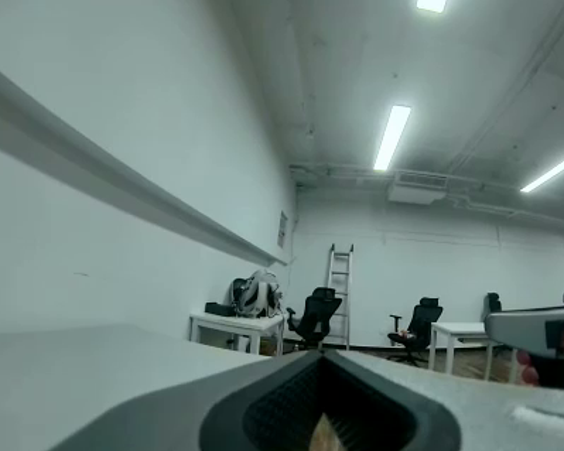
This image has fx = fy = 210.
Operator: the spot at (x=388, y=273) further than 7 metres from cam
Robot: No
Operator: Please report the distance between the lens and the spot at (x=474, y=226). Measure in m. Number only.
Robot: 3.09
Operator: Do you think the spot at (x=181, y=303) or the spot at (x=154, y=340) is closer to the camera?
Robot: spot at (x=154, y=340)
